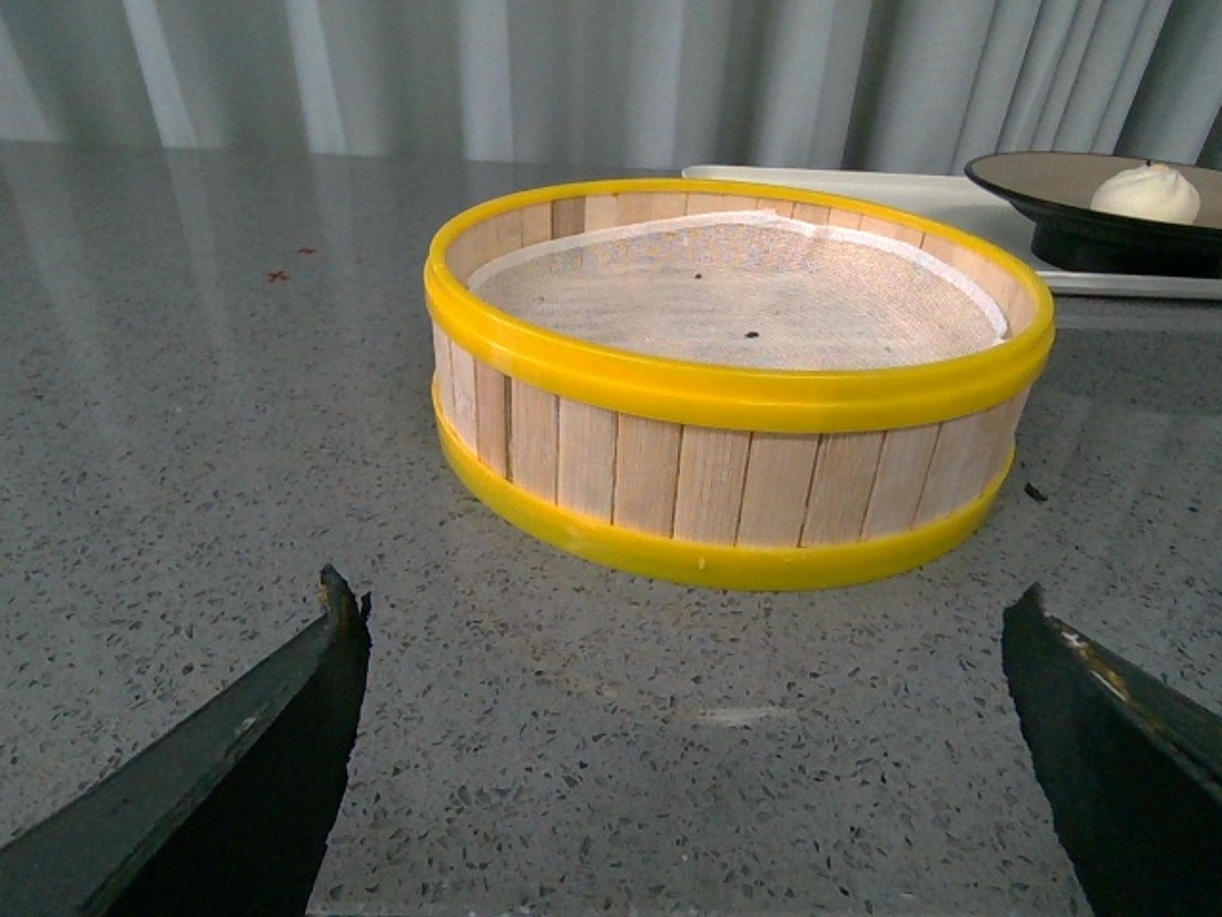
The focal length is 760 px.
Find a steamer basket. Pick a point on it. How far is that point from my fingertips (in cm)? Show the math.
Where the fingertips would meet: pixel (676, 630), depth ≈ 10.2 cm
Steamer basket: pixel (694, 472), depth ≈ 20.1 cm
Forward = object depth - fingertip depth = 20.1 - 10.2 = 9.9 cm
Right of the fingertips ≈ 1.3 cm
Down from the fingertips ≈ -2.1 cm
Total distance = sqrt(forward^2 + right^2 + down^2) = sqrt(9.9^2 + 1.3^2 + (-2.1)^2) = 10.2 cm
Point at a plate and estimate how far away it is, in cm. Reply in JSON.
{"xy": [1066, 247], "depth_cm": 46.9}
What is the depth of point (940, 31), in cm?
65.6
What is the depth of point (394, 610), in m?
0.206
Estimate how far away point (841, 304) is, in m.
0.339
